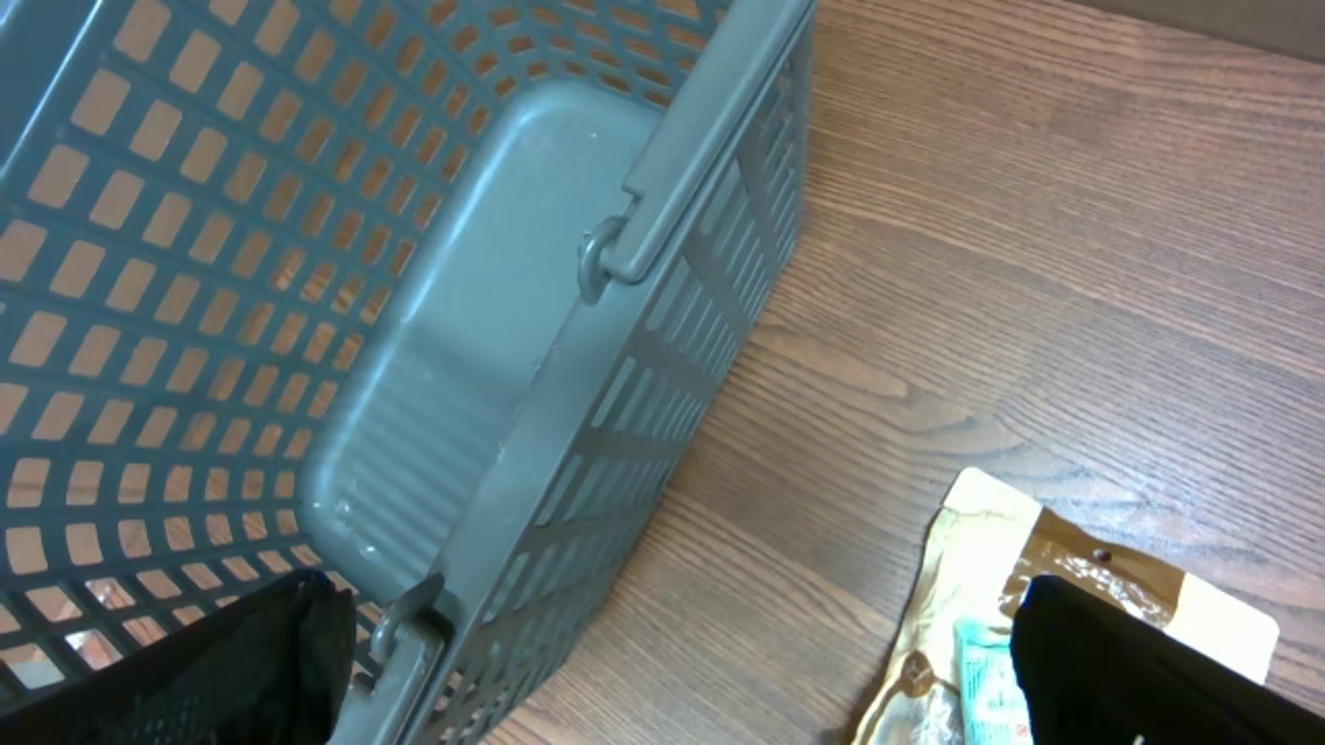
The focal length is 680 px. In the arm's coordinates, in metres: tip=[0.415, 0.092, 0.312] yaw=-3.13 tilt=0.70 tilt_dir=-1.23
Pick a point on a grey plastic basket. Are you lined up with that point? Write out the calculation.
Grey plastic basket: at (398, 226)
Spot straight below the gripper: (800, 535)
Offset right in the picture ≈ -0.248 m
Offset up in the picture ≈ 0.193 m
Picture right, in the arm's axes = (cos(yaw), sin(yaw)) = (cos(-3.13), sin(-3.13)) = (-1.000, -0.012)
Picture up, in the arm's axes = (-sin(yaw), cos(yaw)) = (0.012, -1.000)
Move = offset right × picture right + offset up × picture up = -0.248 × (-1.000, -0.012) + 0.193 × (0.012, -1.000) = (0.250, -0.190) m
Goal = tip + move = (0.415, 0.092) + (0.250, -0.190) = (0.665, -0.098) m
Distance to move = √(0.250² + (-0.190)²) = 0.314 m
Lined up (within 0.02 m)? 0.314 ≥ 0.02, so no
